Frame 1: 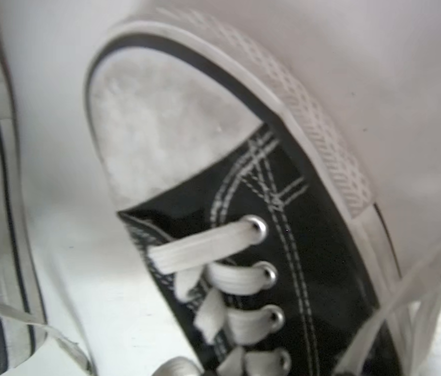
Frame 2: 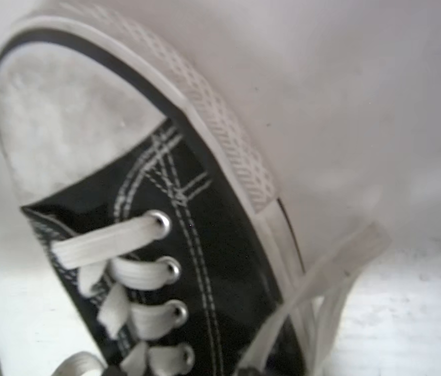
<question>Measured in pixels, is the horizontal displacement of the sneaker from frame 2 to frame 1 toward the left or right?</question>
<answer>Right</answer>
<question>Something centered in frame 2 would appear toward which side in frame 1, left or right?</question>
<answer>Right</answer>
